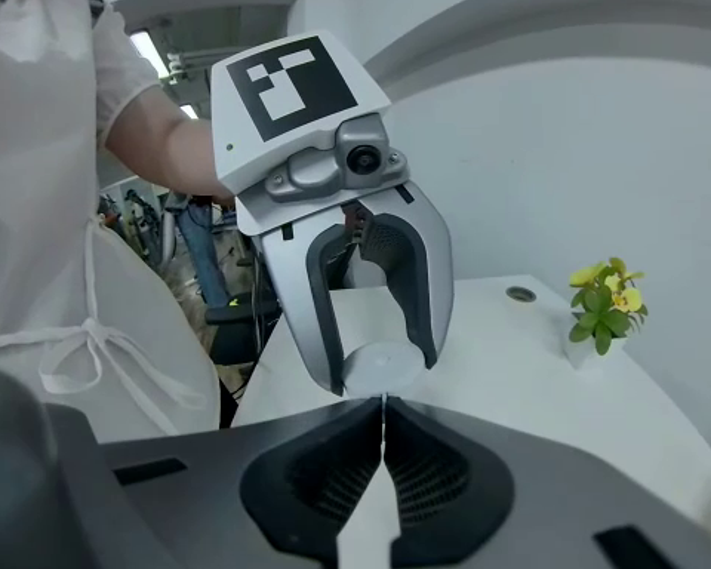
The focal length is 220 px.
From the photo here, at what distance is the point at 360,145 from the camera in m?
0.100

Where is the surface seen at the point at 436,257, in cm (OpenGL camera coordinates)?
(4.7, 1.6, -12.4)

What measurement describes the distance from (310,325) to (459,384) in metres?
0.234

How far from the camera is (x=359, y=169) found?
0.364 ft

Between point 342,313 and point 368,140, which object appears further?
point 342,313

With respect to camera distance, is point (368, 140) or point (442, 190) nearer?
point (368, 140)

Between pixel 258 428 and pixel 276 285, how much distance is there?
72mm

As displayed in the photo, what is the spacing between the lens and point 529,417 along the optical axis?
18.7cm

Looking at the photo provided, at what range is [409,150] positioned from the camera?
2.806ft

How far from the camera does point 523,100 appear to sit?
393mm

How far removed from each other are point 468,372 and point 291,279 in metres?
0.267

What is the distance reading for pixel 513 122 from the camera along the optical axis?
17.63 inches

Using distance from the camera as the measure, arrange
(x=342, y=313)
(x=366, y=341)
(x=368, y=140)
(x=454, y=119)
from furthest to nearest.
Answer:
1. (x=454, y=119)
2. (x=342, y=313)
3. (x=366, y=341)
4. (x=368, y=140)

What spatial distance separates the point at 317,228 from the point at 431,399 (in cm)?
23.7

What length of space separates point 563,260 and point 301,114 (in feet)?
2.235

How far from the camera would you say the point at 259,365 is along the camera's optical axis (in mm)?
333

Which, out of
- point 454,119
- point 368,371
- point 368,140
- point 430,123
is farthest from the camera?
point 430,123

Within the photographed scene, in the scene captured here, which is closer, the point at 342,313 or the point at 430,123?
the point at 342,313

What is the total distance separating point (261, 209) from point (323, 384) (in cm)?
10.1

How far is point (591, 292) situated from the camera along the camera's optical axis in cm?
18.2

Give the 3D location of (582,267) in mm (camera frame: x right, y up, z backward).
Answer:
(579, 49, -401)

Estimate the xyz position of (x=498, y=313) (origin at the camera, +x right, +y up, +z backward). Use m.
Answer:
(0.269, -0.055, -0.368)

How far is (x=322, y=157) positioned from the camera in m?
0.110
